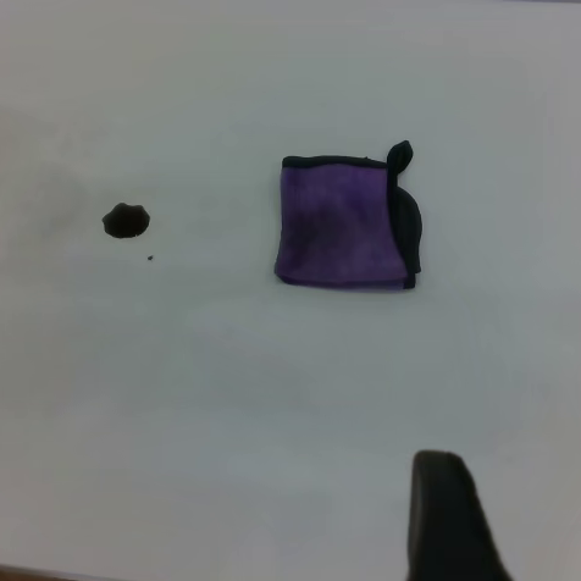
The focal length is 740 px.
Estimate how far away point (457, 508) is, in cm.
10.3
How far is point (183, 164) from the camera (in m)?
0.636
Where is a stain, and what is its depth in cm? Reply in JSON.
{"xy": [126, 220], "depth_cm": 61.1}
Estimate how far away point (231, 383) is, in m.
0.527
